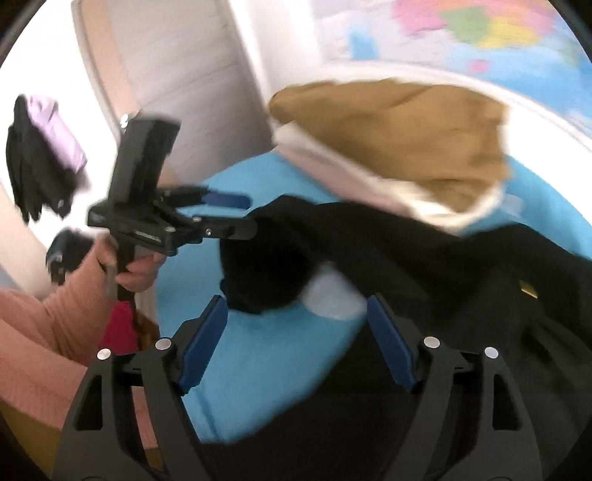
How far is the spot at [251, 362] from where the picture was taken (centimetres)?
Approximately 19.6 cm.

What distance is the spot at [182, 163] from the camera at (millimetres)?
The spot at [182, 163] sits about 1195 mm away.

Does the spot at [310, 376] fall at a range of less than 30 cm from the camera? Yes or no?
yes

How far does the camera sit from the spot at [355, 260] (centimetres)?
It's roughly 20.9 cm from the lens.

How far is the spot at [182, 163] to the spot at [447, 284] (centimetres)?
Straight line: 139.7 cm.

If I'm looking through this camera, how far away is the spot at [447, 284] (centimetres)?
The spot at [447, 284] sits about 17.6 cm away.

